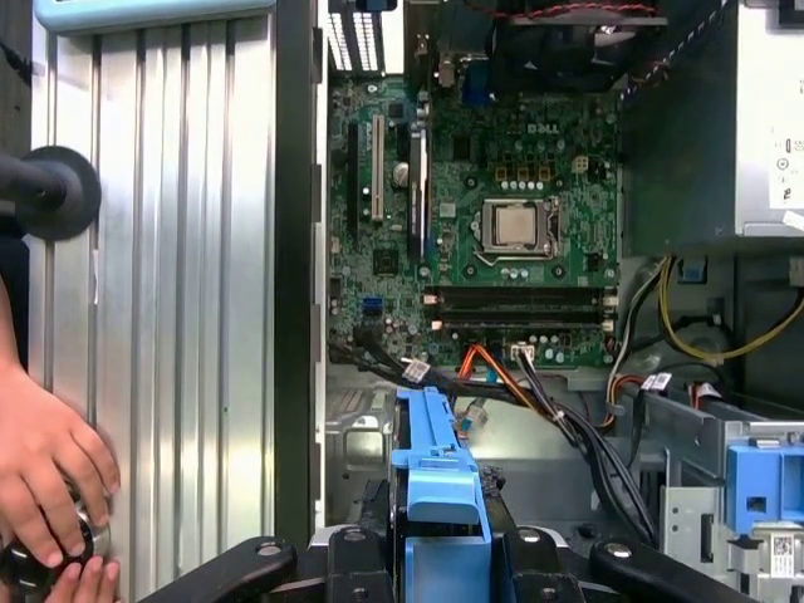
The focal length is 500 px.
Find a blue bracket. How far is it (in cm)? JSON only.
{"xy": [447, 568], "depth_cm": 11.2}
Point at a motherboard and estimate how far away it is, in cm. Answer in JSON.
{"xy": [472, 206], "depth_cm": 42.1}
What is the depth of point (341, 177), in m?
0.421
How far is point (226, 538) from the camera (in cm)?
44.7
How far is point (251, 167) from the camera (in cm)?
44.4
